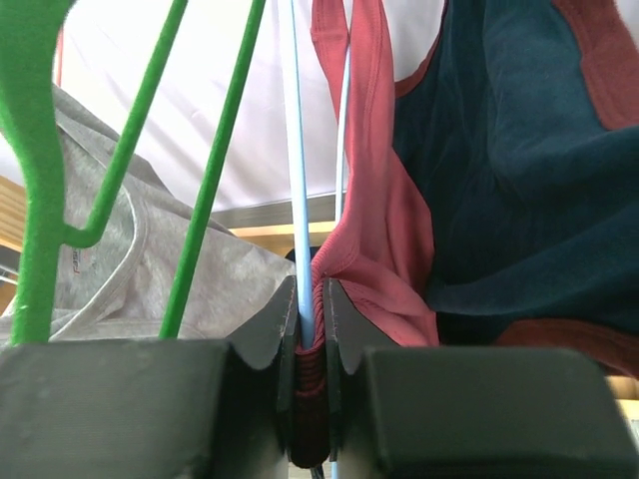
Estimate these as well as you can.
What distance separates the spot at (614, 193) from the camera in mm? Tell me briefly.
102mm.

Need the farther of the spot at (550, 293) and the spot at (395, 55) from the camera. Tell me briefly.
My answer is the spot at (395, 55).

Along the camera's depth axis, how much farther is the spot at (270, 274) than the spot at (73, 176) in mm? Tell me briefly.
About 178mm further away.

